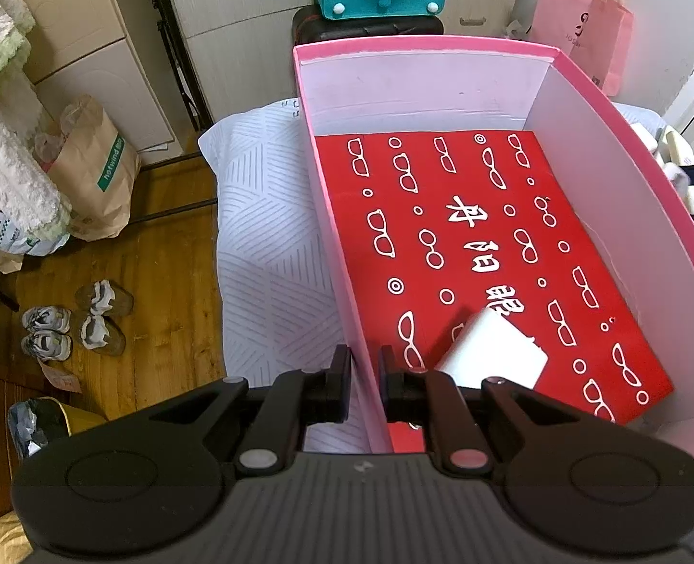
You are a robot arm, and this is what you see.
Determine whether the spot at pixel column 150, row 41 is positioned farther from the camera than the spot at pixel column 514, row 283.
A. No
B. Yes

B

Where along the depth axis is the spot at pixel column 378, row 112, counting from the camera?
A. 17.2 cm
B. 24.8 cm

B

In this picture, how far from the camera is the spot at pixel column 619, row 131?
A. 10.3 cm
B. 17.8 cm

B

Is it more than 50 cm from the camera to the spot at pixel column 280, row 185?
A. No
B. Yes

A

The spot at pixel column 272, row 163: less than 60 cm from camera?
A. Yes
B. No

A

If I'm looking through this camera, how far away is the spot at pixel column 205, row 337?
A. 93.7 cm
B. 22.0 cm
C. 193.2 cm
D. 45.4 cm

A

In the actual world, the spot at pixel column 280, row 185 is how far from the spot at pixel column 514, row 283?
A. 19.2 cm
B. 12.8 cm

A

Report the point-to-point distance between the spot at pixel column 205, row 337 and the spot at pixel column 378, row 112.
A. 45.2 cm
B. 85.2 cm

B

